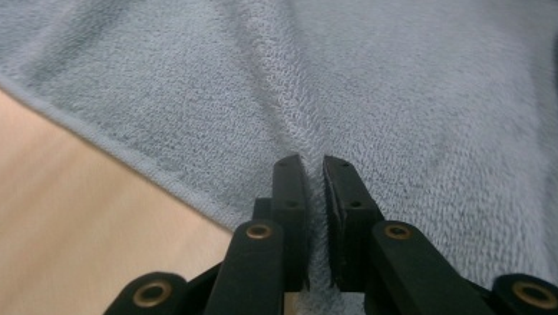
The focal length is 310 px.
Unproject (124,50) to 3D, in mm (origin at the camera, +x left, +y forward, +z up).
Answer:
(88, 178, 61)

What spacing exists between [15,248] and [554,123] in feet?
0.843

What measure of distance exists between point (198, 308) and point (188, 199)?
0.181 ft

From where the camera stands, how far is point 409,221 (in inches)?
4.57

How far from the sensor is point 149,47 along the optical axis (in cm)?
18.0

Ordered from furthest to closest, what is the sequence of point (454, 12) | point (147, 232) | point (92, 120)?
point (454, 12)
point (92, 120)
point (147, 232)

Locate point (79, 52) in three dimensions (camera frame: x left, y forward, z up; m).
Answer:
(0.111, 0.174, 0.059)

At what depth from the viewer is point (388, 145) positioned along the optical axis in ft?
0.489

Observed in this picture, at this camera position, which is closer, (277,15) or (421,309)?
(421,309)

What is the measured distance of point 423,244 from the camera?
0.068m

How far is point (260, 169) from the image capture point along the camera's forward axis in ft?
0.433

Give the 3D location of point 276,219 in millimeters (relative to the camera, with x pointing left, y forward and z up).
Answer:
(1, 82, -16)

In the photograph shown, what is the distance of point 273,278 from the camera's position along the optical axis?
0.061 m

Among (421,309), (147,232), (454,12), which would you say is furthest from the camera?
(454,12)

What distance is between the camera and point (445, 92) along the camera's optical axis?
173 mm

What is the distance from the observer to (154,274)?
0.066 meters

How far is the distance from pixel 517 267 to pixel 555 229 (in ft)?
0.107

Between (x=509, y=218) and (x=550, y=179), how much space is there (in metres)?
0.042

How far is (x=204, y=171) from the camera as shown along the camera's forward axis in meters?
0.131

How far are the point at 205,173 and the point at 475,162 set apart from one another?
4.79 inches

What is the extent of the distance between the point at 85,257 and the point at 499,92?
211 millimetres

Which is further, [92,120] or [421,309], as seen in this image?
[92,120]

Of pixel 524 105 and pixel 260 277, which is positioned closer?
pixel 260 277
